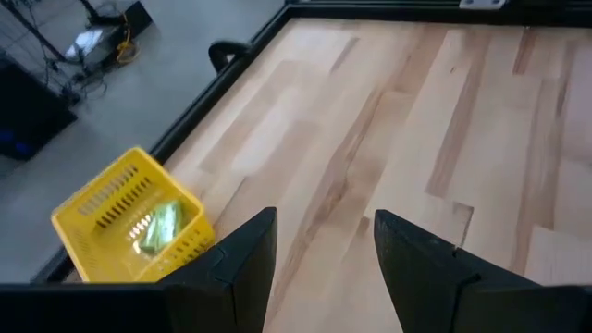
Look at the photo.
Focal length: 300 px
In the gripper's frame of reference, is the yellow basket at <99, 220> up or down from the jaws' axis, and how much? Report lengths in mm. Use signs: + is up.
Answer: -124
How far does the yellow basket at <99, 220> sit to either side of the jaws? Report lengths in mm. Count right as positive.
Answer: -250
